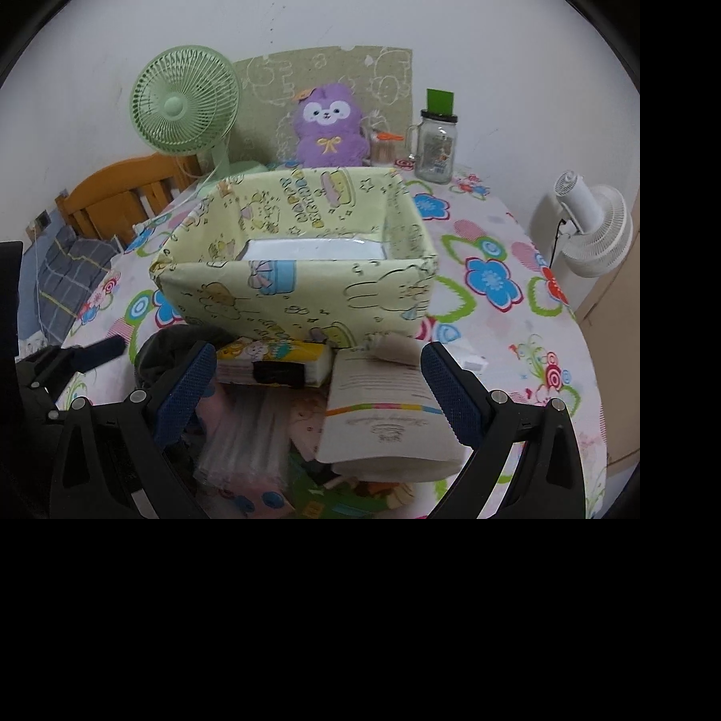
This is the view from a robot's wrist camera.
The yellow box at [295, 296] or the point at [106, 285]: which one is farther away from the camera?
the point at [106, 285]
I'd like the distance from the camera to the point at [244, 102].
46.6 centimeters
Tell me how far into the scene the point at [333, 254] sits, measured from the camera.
27.3 centimeters
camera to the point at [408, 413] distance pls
10.4 centimeters
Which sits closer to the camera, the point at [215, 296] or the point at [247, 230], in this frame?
the point at [215, 296]
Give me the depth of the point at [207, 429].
13.2 centimeters
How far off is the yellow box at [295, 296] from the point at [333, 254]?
13.4 centimeters
